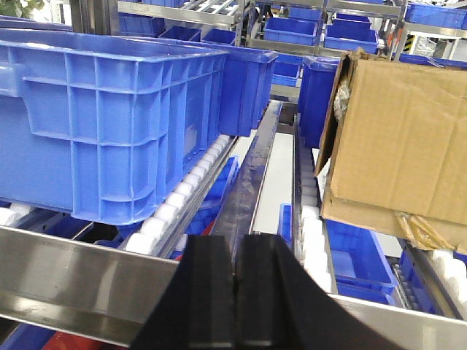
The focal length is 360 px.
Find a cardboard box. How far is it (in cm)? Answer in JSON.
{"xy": [398, 138], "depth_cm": 40.2}
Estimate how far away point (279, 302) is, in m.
0.084
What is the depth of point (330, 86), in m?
0.714
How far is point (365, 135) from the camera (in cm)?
41.0
